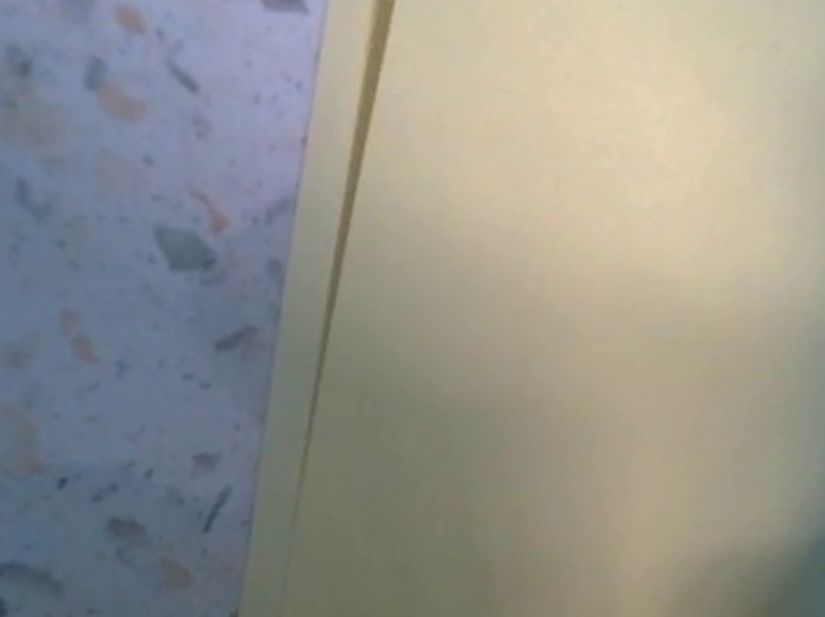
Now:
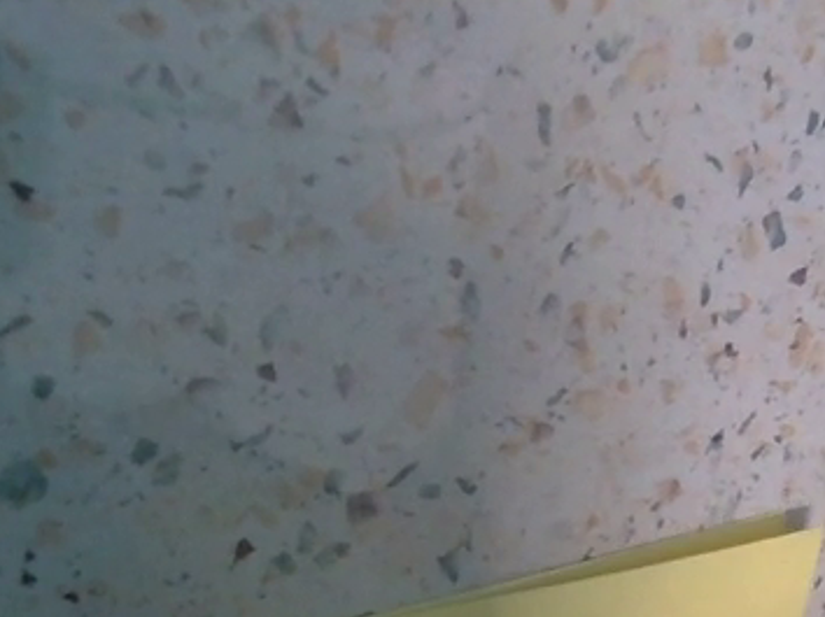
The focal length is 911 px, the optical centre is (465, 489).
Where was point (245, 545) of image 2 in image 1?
moved
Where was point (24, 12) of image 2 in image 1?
out of view
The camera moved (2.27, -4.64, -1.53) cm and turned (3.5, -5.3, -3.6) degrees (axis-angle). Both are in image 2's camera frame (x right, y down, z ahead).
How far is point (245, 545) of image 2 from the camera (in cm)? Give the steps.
Match in image 1: it moved, so can't triangulate
Depth ≈ 7.9 cm
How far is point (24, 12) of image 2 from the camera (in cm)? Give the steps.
Match in image 1: out of view, so can't triangulate
Depth ≈ 5.9 cm
